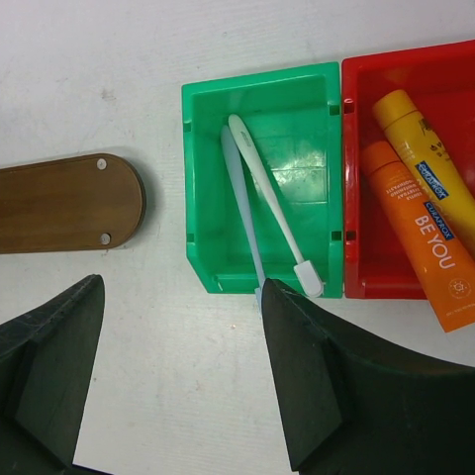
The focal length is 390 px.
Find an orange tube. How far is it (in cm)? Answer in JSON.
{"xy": [462, 296], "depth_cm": 26.8}
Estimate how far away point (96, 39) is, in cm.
42.7
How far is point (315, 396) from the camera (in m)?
0.089
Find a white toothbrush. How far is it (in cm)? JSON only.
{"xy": [308, 277], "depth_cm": 29.8}
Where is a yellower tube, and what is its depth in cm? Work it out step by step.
Position in the image: (416, 142)
Edge pixels: (424, 192), (456, 170)
Apparent size = √((456 − 424)² + (192 − 170)²) = 39 px
True size ≈ 2.7 cm
Depth = focal length × true size / apparent size = 390 × 2.7 / 39 = 27.0 cm
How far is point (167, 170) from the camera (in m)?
0.407
